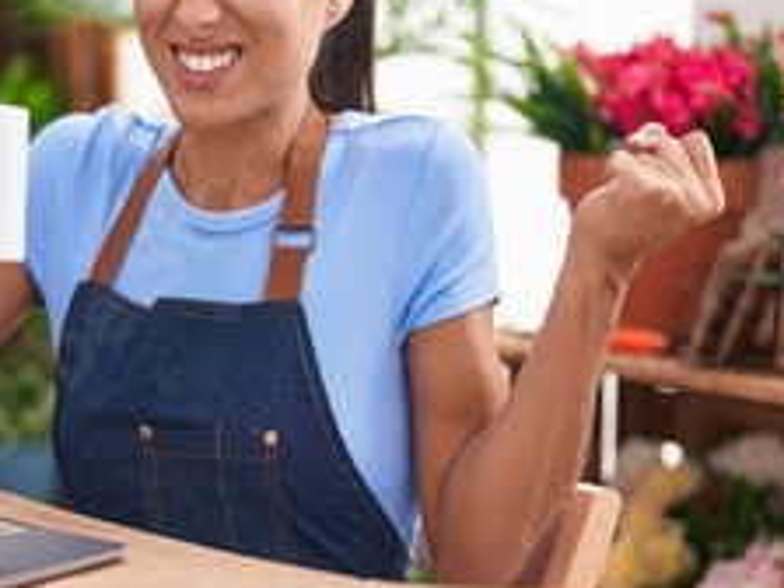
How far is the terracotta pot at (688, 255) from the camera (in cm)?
280.9
